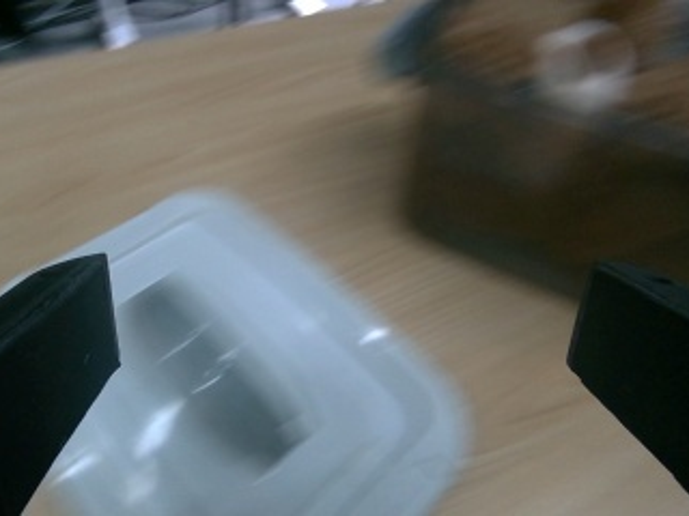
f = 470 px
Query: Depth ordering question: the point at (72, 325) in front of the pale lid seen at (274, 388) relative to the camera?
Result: yes
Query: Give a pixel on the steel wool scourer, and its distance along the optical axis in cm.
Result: no steel wool scourer visible
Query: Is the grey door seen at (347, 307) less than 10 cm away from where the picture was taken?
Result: can't see any grey door
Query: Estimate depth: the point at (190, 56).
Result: 45.3 cm
